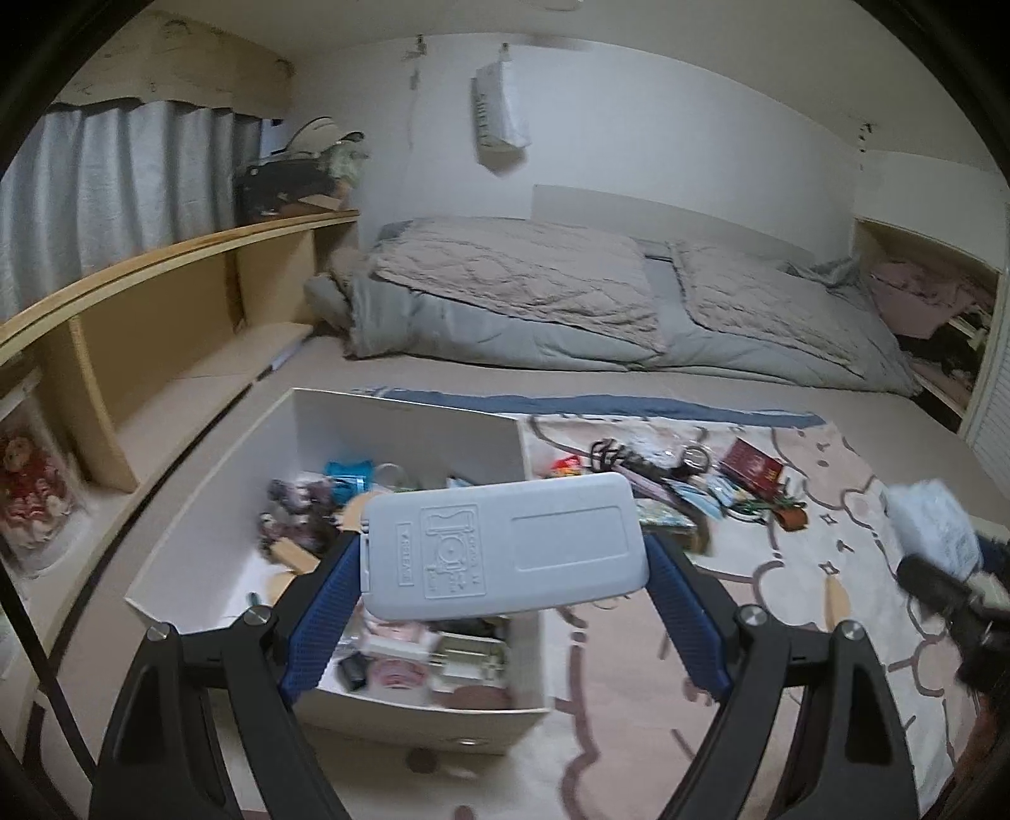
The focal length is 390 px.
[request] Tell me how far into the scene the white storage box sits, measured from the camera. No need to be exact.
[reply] The white storage box appears at a camera distance of 222mm.
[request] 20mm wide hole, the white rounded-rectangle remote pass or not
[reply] nope
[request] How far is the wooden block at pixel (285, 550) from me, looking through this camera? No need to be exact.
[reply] The depth at the wooden block at pixel (285, 550) is 280mm.
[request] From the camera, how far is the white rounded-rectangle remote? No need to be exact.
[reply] The z-distance from the camera to the white rounded-rectangle remote is 105mm.
